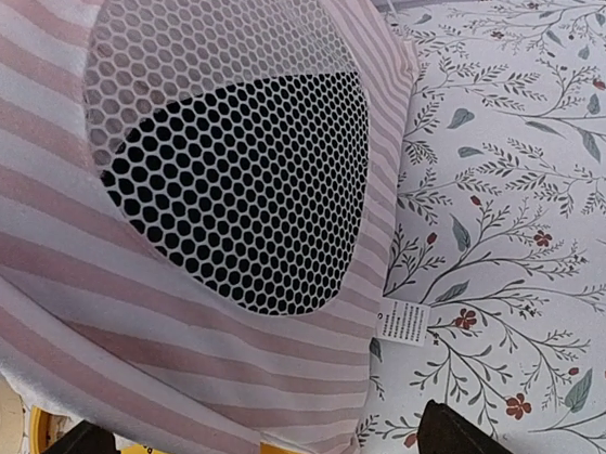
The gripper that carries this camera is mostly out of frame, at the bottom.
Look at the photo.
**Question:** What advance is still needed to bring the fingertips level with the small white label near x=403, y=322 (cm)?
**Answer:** 14.3 cm

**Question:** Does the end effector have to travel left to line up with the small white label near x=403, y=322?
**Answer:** no

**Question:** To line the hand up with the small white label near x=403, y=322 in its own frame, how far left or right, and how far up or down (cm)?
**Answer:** right: 10.1 cm, then down: 7.2 cm

